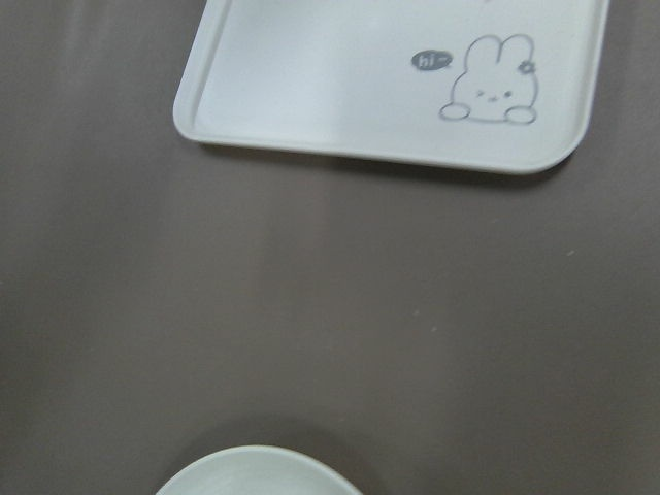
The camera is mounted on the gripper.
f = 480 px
Question: Which one's further back, the spot at pixel (523, 234) or the spot at pixel (70, 249)?
Answer: Of the spot at pixel (523, 234) and the spot at pixel (70, 249), the one sitting further away is the spot at pixel (70, 249).

Question: How much farther away does the spot at pixel (144, 106) sit than the spot at pixel (364, 84)?
Answer: From the viewpoint, the spot at pixel (144, 106) is farther than the spot at pixel (364, 84) by approximately 7.6 cm.

Question: Along the viewing direction, how far away is the spot at pixel (152, 408)?
Answer: From the look of it, the spot at pixel (152, 408) is 34.9 cm from the camera.

Question: The spot at pixel (470, 77) closer than 20 cm to the lens? (Y/N)
Answer: N

Question: Estimate how far from the lens the spot at pixel (217, 460) is.
Answer: The spot at pixel (217, 460) sits 29.2 cm from the camera.

Question: distance the spot at pixel (152, 408) and the spot at pixel (217, 460)
Answer: Measured in 3D, the distance from the spot at pixel (152, 408) to the spot at pixel (217, 460) is 8.4 cm.

Question: distance between the spot at pixel (144, 106) and the spot at pixel (470, 77)?
Answer: The spot at pixel (470, 77) lies at a distance from the spot at pixel (144, 106) of about 28.1 cm.

